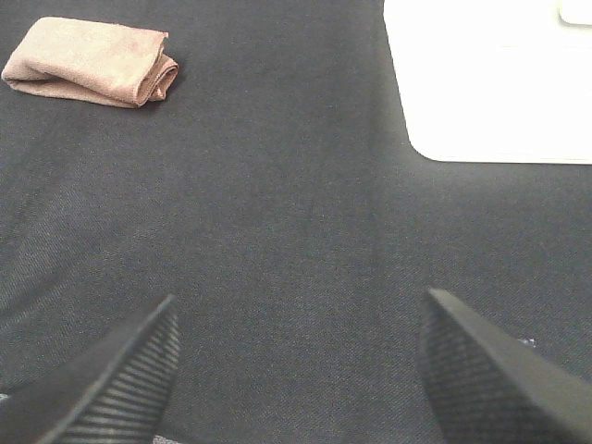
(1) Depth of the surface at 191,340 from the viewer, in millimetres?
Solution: 361
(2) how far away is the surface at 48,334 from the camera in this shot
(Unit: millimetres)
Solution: 360
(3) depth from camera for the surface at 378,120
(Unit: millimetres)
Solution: 527
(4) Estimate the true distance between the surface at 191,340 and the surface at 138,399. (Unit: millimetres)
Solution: 281
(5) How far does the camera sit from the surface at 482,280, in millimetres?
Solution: 401
